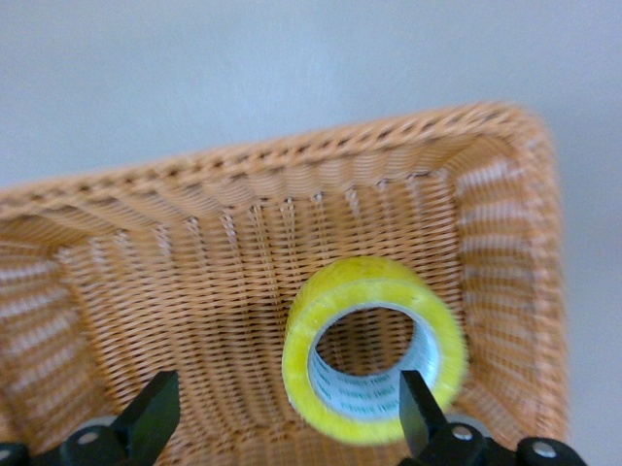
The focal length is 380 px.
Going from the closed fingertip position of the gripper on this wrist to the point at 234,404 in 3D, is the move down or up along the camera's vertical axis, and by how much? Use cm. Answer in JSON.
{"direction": "down", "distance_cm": 6.5}

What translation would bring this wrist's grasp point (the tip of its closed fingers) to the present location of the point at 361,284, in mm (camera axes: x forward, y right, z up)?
(29, 34, 38)

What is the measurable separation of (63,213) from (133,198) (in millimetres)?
40

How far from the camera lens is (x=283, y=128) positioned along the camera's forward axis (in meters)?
0.25

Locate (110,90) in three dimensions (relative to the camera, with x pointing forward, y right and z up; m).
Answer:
(0.241, -0.132, 0.095)

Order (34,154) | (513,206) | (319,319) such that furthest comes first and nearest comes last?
(34,154)
(513,206)
(319,319)

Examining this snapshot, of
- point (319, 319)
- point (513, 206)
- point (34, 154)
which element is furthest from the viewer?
point (34, 154)

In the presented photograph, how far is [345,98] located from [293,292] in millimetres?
139

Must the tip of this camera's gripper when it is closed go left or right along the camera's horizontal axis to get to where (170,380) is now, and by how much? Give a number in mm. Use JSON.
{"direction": "left", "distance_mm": 44}

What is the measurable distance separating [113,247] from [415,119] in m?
0.21

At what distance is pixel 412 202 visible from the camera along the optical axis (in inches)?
10.39

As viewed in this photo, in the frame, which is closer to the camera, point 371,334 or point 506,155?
point 506,155

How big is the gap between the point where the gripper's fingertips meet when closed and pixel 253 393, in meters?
0.14

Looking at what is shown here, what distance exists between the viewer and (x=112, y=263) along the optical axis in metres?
0.26

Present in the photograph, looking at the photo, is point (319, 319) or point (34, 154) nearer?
point (319, 319)

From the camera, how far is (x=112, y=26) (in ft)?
0.77

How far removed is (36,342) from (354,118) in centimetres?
24.9

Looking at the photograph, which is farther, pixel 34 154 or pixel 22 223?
pixel 34 154

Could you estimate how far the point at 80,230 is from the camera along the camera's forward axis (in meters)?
0.24

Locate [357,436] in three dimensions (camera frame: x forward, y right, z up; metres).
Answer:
(0.207, 0.024, -0.110)

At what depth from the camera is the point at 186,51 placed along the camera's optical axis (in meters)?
0.24

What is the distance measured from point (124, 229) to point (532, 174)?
0.25m

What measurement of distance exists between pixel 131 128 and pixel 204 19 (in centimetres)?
8.4

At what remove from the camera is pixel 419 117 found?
0.650 ft

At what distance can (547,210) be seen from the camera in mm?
205

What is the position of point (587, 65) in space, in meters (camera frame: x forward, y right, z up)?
(0.258, 0.188, 0.118)

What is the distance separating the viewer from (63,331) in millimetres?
250
